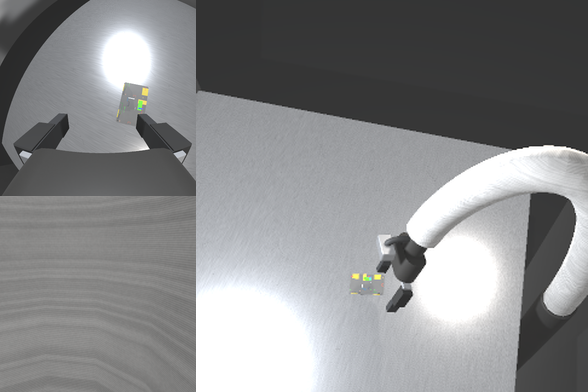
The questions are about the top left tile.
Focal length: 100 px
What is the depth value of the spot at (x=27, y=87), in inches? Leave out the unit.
11.4
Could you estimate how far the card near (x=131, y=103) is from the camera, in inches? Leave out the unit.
7.7
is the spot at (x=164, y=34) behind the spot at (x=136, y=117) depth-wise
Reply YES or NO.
YES
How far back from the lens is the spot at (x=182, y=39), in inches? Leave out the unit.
7.9
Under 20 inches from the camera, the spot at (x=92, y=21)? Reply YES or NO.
YES
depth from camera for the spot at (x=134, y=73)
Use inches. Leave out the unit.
8.3
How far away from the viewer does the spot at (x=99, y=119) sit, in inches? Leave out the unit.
8.1
